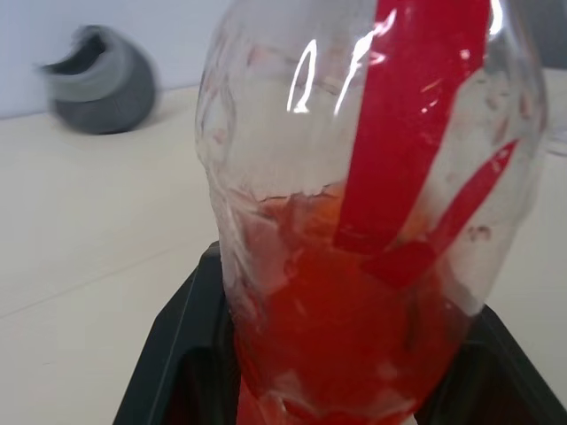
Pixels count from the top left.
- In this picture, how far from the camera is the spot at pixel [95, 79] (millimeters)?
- Looks like 325 mm.
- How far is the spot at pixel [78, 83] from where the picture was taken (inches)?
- Maybe 12.8 in.
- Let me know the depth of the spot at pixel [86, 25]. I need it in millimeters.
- Close to 407 mm.
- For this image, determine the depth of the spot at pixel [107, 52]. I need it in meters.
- 0.358 m.
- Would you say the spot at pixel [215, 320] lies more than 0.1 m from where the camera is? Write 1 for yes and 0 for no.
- 0
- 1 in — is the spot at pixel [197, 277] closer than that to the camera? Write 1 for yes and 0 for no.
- 0
